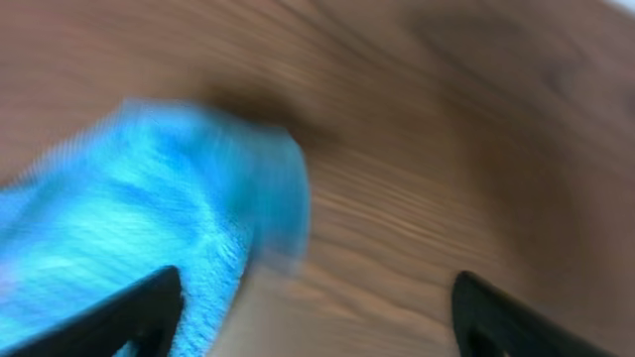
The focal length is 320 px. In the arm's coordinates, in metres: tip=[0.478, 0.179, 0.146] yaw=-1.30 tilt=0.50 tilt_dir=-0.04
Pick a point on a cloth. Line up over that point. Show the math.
Cloth: at (173, 188)
Going straight down, the gripper lands at: (282, 233)
Error right in the image ~ -0.077 m
Error up in the image ~ 0.033 m
Image right, in the arm's axes = (cos(yaw), sin(yaw)) = (cos(-1.30), sin(-1.30)) = (0.267, -0.964)
Image up, in the arm's axes = (-sin(yaw), cos(yaw)) = (0.964, 0.267)
Move = error right * image right + error up * image up = -0.077 * (0.267, -0.964) + 0.033 * (0.964, 0.267) = (0.011, 0.083) m
Goal = tip + move = (0.478, 0.179) + (0.011, 0.083) = (0.489, 0.262) m
Distance to move = sqrt(0.011**2 + 0.083**2) = 0.084 m
Lined up already (within 0.02 m)? 0.084 >= 0.02, so no
